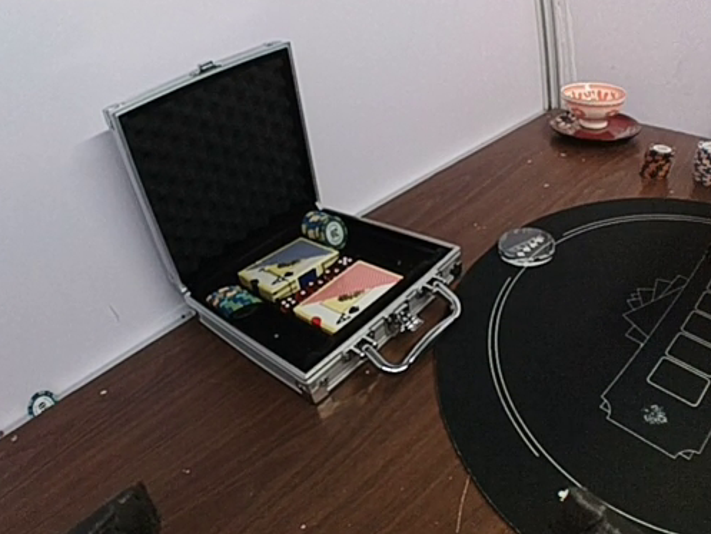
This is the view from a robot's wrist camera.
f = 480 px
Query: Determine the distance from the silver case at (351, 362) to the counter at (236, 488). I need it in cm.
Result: My estimate is 13.6 cm.
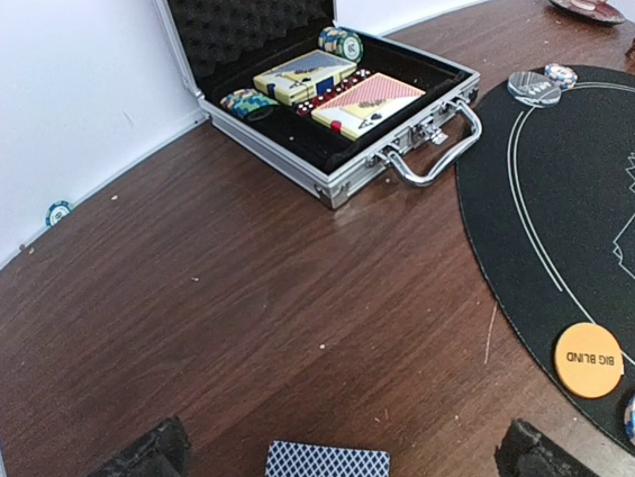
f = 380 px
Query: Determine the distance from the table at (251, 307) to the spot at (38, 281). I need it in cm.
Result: My estimate is 23.5 cm.
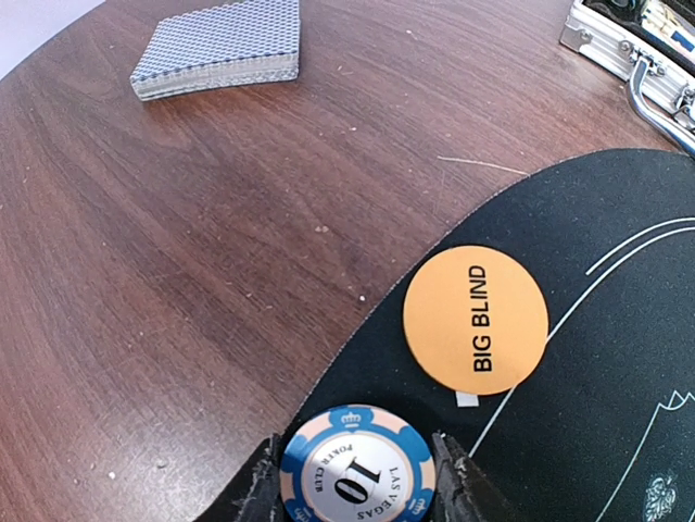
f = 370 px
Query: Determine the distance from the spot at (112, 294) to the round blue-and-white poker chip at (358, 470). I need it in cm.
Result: My estimate is 10.5 cm.
